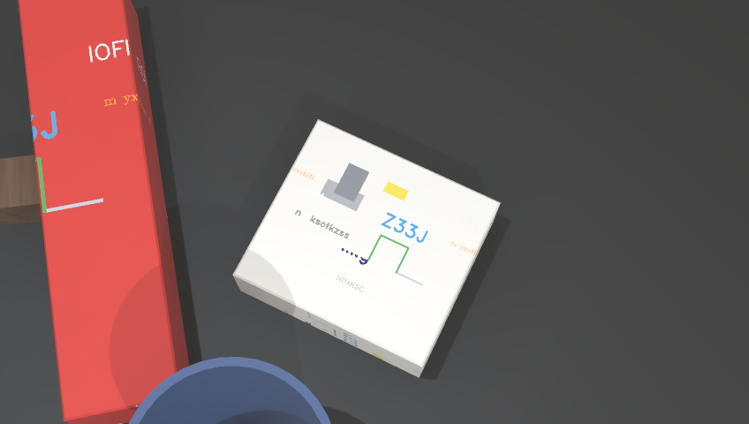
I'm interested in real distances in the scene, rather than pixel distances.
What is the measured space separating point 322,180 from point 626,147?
141mm

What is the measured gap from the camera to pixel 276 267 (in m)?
0.41

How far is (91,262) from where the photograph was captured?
1.327ft

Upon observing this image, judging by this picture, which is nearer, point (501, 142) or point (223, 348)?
point (223, 348)

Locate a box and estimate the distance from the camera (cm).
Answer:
(366, 246), 41.5 cm

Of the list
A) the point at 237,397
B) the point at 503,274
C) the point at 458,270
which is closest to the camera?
the point at 237,397

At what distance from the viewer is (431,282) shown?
1.346ft

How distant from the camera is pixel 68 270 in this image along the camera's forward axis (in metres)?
0.40

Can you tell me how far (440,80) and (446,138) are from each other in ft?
0.09

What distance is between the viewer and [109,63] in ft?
1.42

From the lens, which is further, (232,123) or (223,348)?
(232,123)

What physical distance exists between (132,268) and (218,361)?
0.291 ft

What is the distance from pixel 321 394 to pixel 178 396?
96mm

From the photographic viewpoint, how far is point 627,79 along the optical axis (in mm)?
470

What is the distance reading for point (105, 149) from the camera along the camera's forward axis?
1.375ft

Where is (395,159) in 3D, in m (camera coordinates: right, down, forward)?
(0.009, -0.022, 0.426)

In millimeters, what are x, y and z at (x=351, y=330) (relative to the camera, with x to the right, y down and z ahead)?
(-9, 47, 404)

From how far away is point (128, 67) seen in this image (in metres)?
0.43
